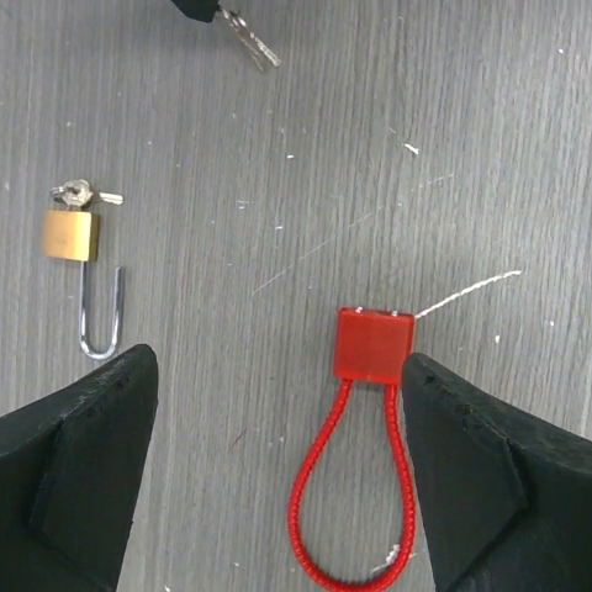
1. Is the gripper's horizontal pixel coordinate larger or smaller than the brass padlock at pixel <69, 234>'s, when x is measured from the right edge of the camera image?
smaller
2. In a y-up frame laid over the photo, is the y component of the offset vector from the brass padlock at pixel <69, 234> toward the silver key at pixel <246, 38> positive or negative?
positive
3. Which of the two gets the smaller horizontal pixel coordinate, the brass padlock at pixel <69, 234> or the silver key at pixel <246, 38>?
the brass padlock
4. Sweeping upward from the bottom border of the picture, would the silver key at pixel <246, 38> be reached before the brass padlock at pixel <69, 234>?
no
